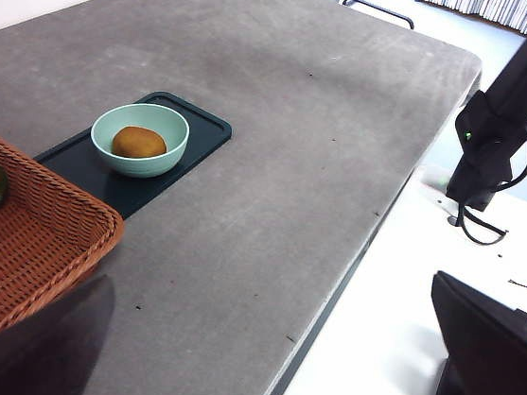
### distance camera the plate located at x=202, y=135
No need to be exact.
approximately 65 centimeters

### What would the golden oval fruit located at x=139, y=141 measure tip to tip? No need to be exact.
approximately 7 centimeters

